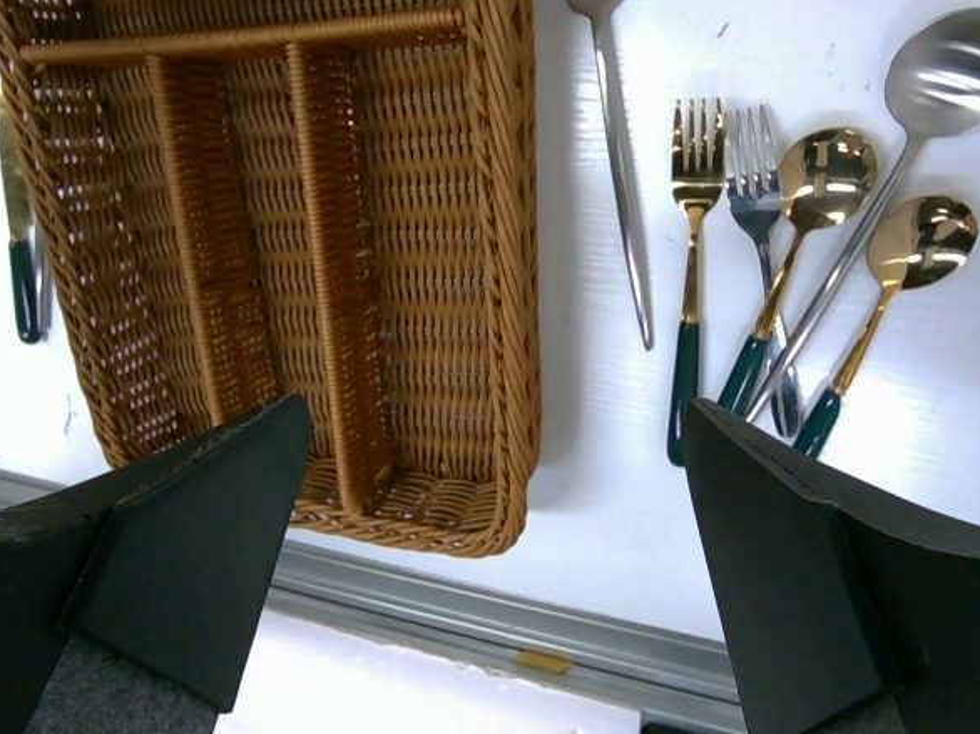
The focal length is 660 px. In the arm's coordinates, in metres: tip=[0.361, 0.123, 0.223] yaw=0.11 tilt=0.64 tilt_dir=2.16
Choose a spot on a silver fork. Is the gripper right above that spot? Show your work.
Silver fork: pixel (612, 149)
Where the gripper would land: (642, 248)
Offset right in the picture ≈ -0.017 m
Offset up in the picture ≈ 0.049 m
Picture right, in the arm's axes = (cos(yaw), sin(yaw)) = (cos(0.11), sin(0.11)) = (0.994, 0.110)
Picture up, in the arm's axes = (-sin(yaw), cos(yaw)) = (-0.110, 0.994)
Move = offset right · picture right + offset up · picture up = -0.017 · (0.994, 0.110) + 0.049 · (-0.110, 0.994) = (-0.022, 0.047) m
New position = tip + move = (0.361, 0.123) + (-0.022, 0.047) = (0.339, 0.170) m
Distance to move = √((-0.022)² + 0.047²) = 0.052 m
Lined up (within 0.02 m)? 0.052 ≥ 0.02, so no
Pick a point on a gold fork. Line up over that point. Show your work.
Gold fork: pixel (693, 249)
Where the gripper would land: (642, 248)
Offset right in the picture ≈ 0.025 m
Offset up in the picture ≈ 0.001 m
Picture right, in the arm's axes = (cos(yaw), sin(yaw)) = (cos(0.11), sin(0.11)) = (0.994, 0.110)
Picture up, in the arm's axes = (-sin(yaw), cos(yaw)) = (-0.110, 0.994)
Move = offset right · picture right + offset up · picture up = 0.025 · (0.994, 0.110) + 0.001 · (-0.110, 0.994) = (0.025, 0.004) m
New position = tip + move = (0.361, 0.123) + (0.025, 0.004) = (0.386, 0.127) m
Distance to move = √(0.025² + 0.004²) = 0.025 m
Lined up to begin with (within 0.02 m)? 0.025 ≥ 0.02, so no
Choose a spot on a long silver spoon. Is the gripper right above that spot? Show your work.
Long silver spoon: pixel (955, 69)
Where the gripper would land: (642, 248)
Offset right in the picture ≈ 0.123 m
Offset up in the picture ≈ 0.083 m
Picture right, in the arm's axes = (cos(yaw), sin(yaw)) = (cos(0.11), sin(0.11)) = (0.994, 0.110)
Picture up, in the arm's axes = (-sin(yaw), cos(yaw)) = (-0.110, 0.994)
Move = offset right · picture right + offset up · picture up = 0.123 · (0.994, 0.110) + 0.083 · (-0.110, 0.994) = (0.113, 0.096) m
New position = tip + move = (0.361, 0.123) + (0.113, 0.096) = (0.474, 0.219) m
Distance to move = √(0.113² + 0.096²) = 0.148 m
Lined up (within 0.02 m)? 0.148 ≥ 0.02, so no
